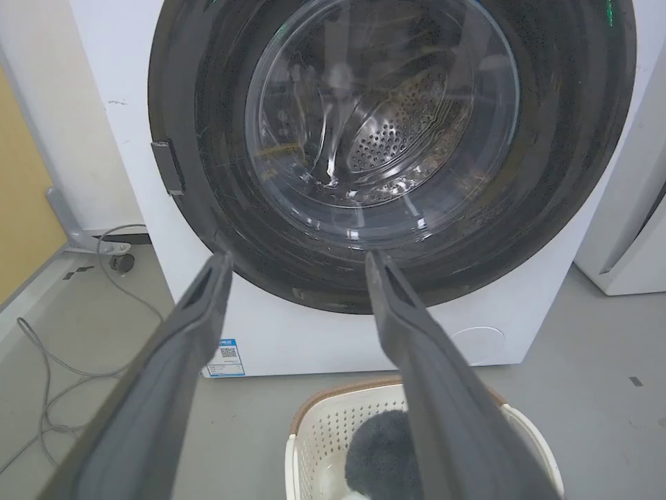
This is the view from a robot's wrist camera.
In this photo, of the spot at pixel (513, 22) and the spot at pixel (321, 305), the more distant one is the spot at pixel (321, 305).
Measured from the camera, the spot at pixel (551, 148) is 37.2 centimetres away.
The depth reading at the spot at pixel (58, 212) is 89.6 centimetres.
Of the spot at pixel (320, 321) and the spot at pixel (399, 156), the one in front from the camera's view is the spot at pixel (399, 156).
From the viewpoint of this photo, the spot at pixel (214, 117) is 34.8 centimetres away.
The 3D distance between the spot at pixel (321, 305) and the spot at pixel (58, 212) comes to 89.3 centimetres.
